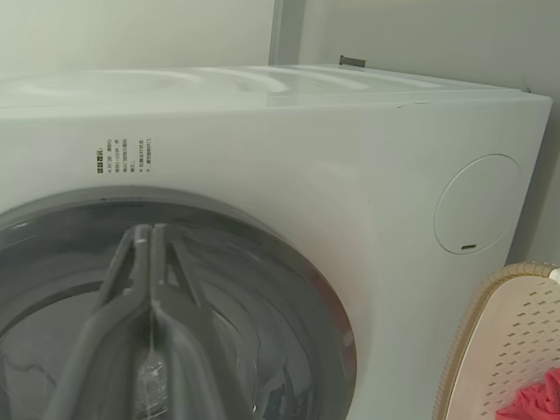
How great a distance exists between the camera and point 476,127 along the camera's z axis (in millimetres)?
477

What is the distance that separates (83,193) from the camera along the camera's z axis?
1.057 ft

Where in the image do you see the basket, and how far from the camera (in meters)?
(522, 336), 0.481 meters

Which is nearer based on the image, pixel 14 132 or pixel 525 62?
pixel 14 132

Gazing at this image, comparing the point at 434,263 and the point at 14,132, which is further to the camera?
the point at 434,263

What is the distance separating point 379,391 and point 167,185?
1.295 feet

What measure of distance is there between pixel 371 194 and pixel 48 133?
304 mm

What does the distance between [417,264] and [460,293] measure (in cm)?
7.8

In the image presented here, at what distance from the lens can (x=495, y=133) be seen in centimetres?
48.8

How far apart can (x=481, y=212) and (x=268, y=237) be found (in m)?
0.251

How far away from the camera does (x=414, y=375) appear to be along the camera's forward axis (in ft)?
1.925

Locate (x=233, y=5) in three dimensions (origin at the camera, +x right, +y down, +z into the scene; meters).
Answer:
(-0.092, -0.400, 0.874)

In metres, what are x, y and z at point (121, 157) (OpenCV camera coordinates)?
(-0.125, -0.043, 0.335)

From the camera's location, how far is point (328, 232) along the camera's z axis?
1.485 feet

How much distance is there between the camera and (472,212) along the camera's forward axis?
514mm

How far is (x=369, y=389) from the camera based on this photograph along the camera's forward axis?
1.869 feet

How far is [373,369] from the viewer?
55.7cm

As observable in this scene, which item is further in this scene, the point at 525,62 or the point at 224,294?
the point at 525,62
